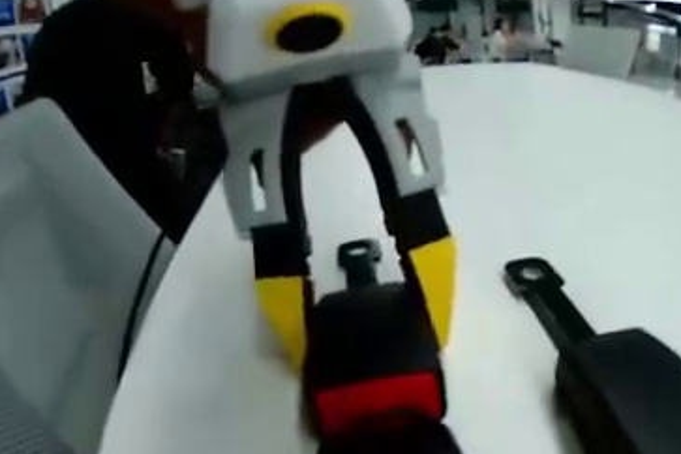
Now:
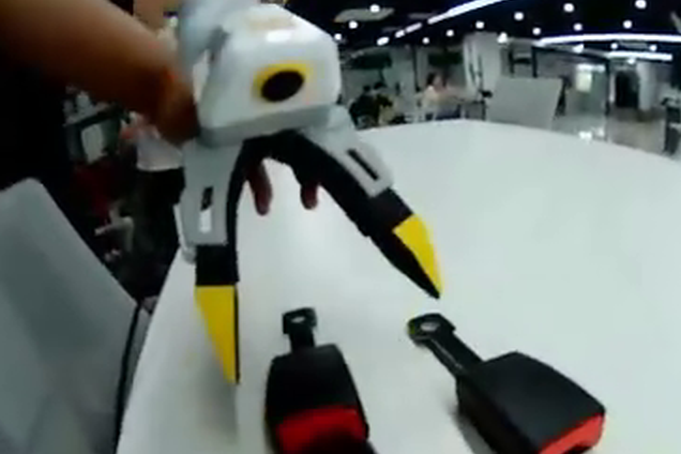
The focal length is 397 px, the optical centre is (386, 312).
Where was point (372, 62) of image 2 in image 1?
[438, 5]
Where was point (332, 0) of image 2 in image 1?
out of view
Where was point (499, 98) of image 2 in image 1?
[569, 49]
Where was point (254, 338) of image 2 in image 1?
hidden
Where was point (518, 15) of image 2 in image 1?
out of view
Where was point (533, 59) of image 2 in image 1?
[604, 14]
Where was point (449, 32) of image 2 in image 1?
out of view
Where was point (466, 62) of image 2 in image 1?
[535, 11]
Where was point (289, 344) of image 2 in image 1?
[345, 279]
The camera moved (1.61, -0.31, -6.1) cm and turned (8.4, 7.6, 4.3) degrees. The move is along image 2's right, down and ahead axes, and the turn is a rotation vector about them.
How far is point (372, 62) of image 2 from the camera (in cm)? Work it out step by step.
Match in image 1: (438, 5)
Lens distortion: too large to triangulate
Depth by eye ≈ 521.9 cm
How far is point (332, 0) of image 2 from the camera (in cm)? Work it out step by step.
Match in image 1: out of view, so can't triangulate
Depth by eye ≈ 443.3 cm
